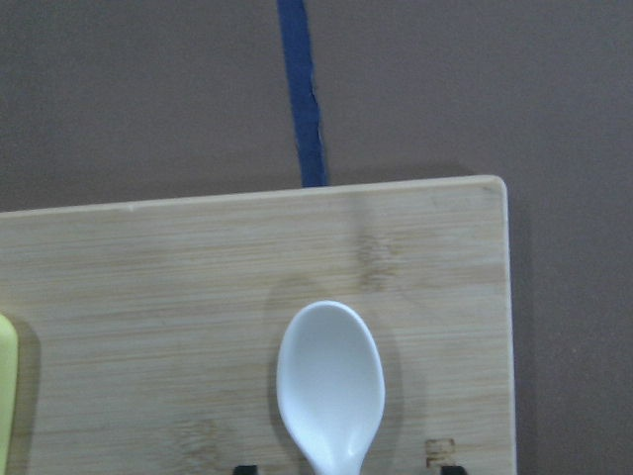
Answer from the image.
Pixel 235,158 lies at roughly 6.3 inches from the camera.
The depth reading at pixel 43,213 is 5.8 inches.
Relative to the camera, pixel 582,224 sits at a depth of 6.4 inches.
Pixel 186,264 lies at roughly 5.9 inches from the camera.
